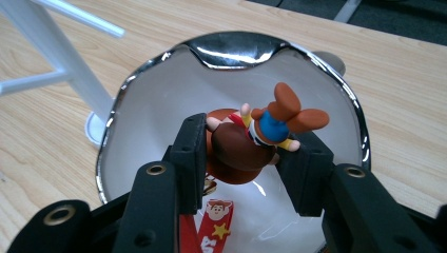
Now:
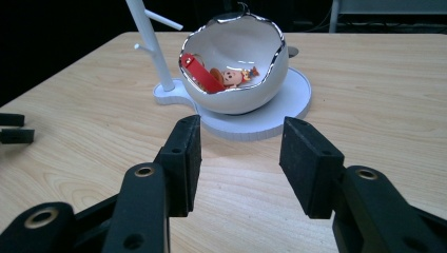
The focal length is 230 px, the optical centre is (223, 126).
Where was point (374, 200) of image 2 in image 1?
on the gripper
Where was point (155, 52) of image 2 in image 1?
[71, 74]
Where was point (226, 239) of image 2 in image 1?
out of view
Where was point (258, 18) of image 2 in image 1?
[312, 58]
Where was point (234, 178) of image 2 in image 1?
out of view
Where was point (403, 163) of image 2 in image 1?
out of view
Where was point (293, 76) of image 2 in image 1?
hidden
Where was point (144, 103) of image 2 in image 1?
[74, 139]
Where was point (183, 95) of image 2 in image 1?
hidden
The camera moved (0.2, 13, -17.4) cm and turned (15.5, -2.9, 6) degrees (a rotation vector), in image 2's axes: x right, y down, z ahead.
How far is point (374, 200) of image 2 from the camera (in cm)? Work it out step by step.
In image 1: it moves with the camera, so can't triangulate
Depth by eye ~ 5.8 cm
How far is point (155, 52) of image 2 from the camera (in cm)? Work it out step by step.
In image 1: (71, 74)
Lens distortion: small
With the camera's turn undone = (71, 74) rotated by (-15.5, 2.9, -6) degrees = (88, 152)
Parallax in y = 152 - 52 = 100 px
Pixels from centre = 152 - 126 = 26 px
Depth = (focal length * move down - pixels from centre * move ahead) / parallax = (230 * 13 - 26 * (-17.4)) / 100 = (2990 - (-452.4)) / 100 = 3442.4 / 100 = 34.4 cm
